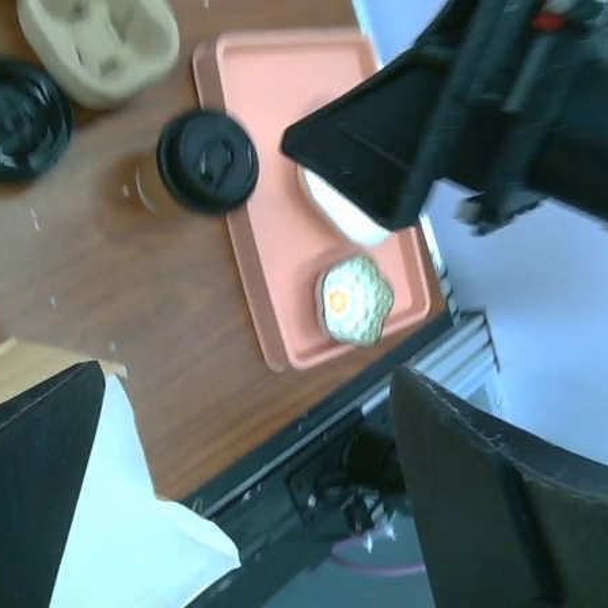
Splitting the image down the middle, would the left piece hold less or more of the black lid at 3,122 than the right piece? more
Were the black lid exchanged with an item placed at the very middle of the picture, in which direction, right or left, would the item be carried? left
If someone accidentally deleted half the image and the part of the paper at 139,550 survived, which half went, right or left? right
